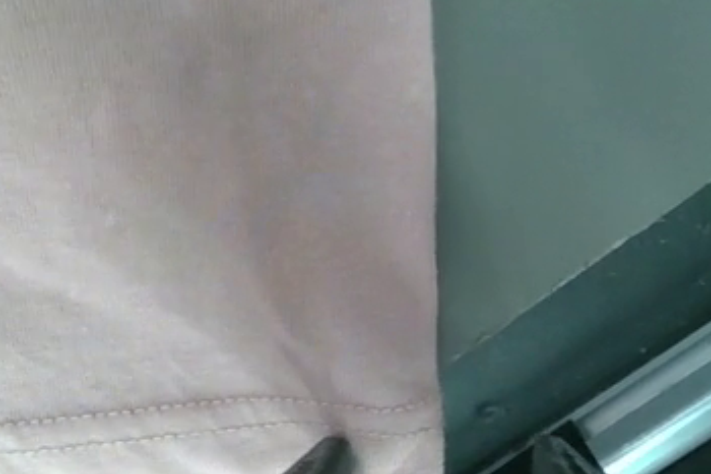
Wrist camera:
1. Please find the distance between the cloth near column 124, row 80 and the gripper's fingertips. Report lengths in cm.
8.1
